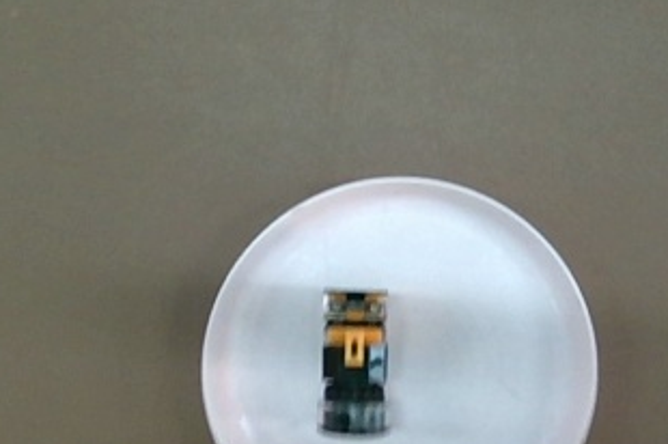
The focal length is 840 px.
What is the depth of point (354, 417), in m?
0.38
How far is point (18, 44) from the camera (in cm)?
39.4
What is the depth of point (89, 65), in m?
0.39
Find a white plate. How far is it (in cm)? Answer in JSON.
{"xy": [490, 324], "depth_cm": 39.7}
